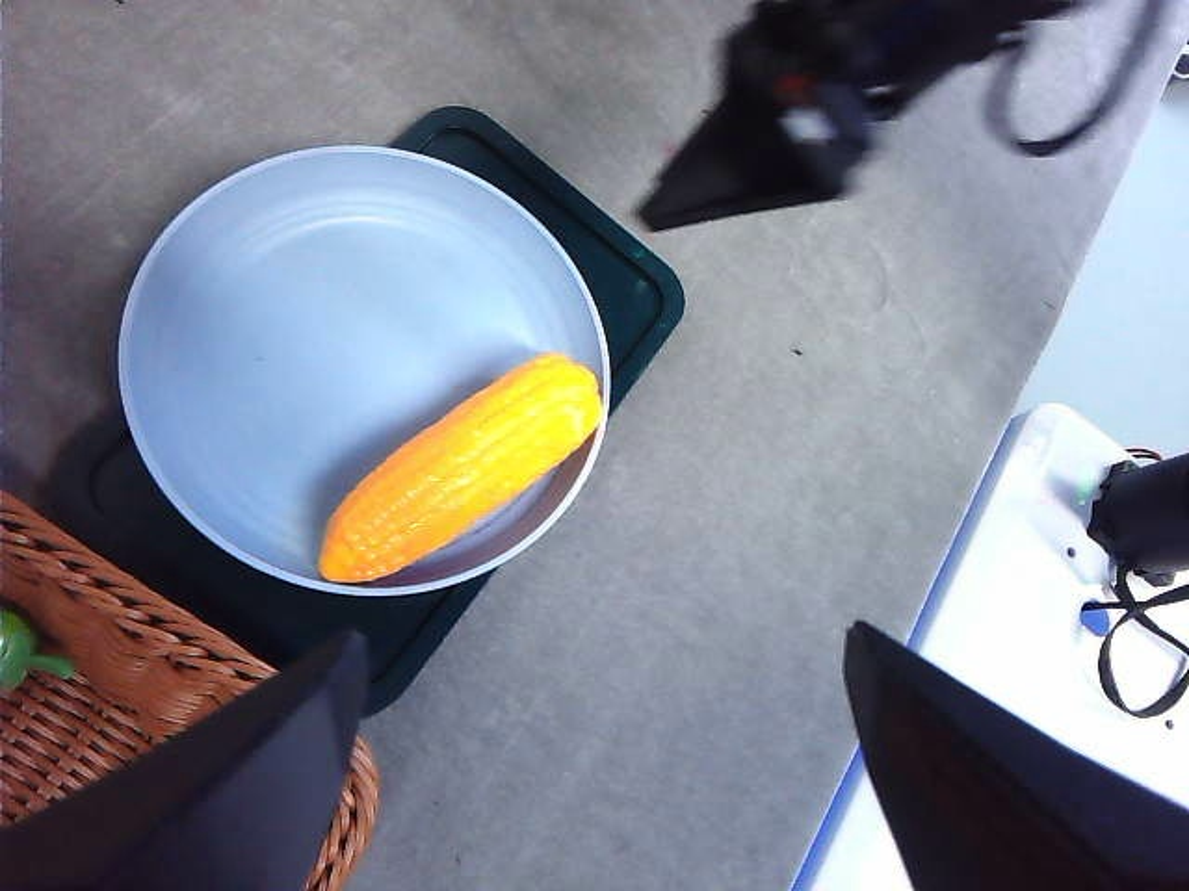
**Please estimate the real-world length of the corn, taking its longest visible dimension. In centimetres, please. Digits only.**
14.2

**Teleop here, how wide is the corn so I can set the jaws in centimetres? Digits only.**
4.4

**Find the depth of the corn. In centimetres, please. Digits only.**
34.7

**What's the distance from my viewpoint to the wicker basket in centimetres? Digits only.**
29.9

